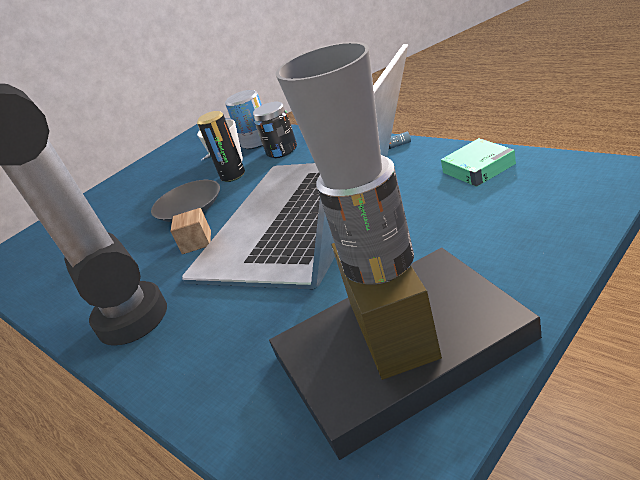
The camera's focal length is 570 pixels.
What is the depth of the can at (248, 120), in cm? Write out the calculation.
True size: about 12.2 cm
Edges: (239, 92), (257, 147)
Size in pixels = sqrt((257 - 239)^2 + (147 - 92)^2) = 58 px
Distance = focal length * true size / size in pixels = 570 * 12.2 / 58 = 119.9 cm
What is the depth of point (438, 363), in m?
0.580
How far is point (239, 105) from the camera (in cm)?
120.0
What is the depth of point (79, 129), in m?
3.414
